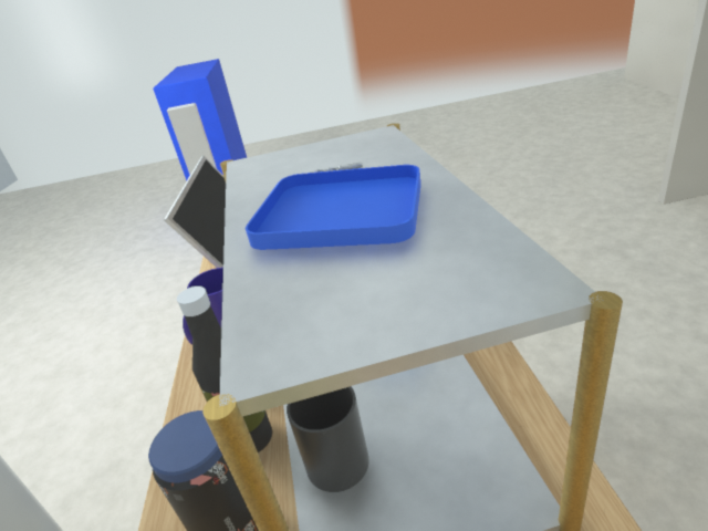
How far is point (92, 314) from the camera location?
247.6 centimetres

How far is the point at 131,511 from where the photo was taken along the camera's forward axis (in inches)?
57.77

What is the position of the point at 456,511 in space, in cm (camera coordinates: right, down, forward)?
(10.3, 25.0, 47.8)

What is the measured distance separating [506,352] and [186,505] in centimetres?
45.2

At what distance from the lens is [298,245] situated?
0.44 metres

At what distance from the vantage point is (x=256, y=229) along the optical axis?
47.4cm

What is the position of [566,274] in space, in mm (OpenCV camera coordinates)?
(154, 7, 342)

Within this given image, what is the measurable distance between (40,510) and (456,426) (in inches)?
17.50

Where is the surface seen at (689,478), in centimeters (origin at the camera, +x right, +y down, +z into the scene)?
(91.9, 58.3, 129.7)

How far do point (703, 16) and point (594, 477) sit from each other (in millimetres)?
2393

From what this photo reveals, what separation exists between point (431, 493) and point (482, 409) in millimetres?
128

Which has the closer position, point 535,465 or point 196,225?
point 535,465

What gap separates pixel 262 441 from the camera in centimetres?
59.0

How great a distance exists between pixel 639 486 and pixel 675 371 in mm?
498

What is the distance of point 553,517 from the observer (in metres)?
0.46

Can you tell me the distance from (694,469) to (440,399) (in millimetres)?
1167

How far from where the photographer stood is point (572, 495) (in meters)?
0.42

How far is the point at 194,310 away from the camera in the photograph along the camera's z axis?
48.5cm

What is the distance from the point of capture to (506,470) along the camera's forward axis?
508 mm
